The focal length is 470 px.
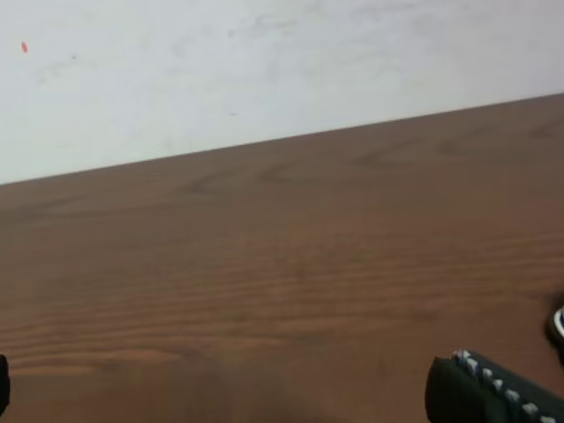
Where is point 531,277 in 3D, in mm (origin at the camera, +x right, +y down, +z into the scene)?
(179, 48, 362)

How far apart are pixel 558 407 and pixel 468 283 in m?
0.302

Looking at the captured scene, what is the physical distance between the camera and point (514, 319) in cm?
32.9

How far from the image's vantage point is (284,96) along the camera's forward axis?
1.939 feet

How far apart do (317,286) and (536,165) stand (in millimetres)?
280

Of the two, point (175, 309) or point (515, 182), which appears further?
point (515, 182)

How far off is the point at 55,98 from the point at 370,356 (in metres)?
0.468

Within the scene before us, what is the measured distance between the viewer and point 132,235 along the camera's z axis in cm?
45.0

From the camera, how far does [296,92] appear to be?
1.938 feet

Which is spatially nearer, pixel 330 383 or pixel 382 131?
pixel 330 383

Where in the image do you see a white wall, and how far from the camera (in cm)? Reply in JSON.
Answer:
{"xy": [187, 42], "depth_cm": 53.6}

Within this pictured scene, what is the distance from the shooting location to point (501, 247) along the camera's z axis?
15.50 inches

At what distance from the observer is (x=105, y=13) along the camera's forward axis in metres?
0.506

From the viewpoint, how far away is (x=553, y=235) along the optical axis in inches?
15.80

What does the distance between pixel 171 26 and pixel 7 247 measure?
30.5 cm

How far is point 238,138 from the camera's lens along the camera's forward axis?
0.607m

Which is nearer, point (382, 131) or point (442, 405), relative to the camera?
point (442, 405)

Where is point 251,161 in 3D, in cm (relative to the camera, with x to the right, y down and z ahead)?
(-3.9, -6.1, 56.8)
